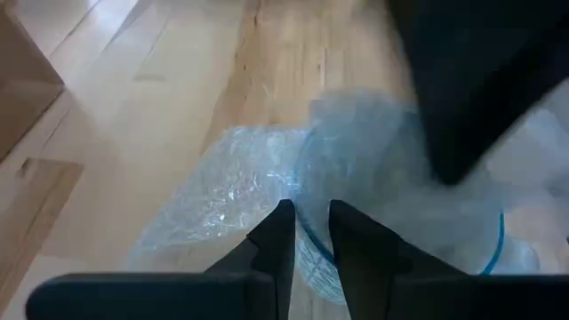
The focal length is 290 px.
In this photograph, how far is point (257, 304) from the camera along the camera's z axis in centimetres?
3.6

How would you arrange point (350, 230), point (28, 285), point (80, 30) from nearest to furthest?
point (350, 230) → point (28, 285) → point (80, 30)

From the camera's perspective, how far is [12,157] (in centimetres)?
22.4

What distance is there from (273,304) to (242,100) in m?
0.247

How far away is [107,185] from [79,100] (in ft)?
0.327

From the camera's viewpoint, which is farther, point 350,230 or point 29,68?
point 29,68

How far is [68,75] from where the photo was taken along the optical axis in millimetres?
276

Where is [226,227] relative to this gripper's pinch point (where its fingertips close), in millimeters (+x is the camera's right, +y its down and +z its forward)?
(-53, 27, 94)

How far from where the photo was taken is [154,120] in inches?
10.04

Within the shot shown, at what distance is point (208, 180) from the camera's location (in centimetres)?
22.6

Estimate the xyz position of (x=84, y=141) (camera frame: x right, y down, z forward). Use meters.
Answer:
(-0.168, -0.017, 0.238)

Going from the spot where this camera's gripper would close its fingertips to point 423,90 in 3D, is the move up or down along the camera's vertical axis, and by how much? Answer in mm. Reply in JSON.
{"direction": "up", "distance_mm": 43}

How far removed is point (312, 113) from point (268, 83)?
5.7 centimetres

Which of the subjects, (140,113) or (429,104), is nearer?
(429,104)

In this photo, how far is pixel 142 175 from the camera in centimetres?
22.6

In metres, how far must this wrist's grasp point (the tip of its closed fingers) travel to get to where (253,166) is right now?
0.126

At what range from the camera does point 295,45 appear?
1.080 feet

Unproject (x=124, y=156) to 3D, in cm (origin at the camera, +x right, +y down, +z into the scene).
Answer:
(-13.3, -0.5, 23.3)

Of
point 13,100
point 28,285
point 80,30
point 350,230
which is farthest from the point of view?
point 80,30

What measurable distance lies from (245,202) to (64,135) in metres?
0.168

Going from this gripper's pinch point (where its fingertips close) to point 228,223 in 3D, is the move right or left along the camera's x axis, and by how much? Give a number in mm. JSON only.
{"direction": "left", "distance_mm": 51}

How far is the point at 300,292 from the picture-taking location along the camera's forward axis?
0.189 meters

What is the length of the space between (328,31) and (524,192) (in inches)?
10.35

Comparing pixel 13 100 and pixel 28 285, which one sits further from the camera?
pixel 13 100

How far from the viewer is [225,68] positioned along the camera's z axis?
29.9cm

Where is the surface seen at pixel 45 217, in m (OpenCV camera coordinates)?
(-0.171, 0.039, 0.202)

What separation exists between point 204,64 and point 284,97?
9.4 cm
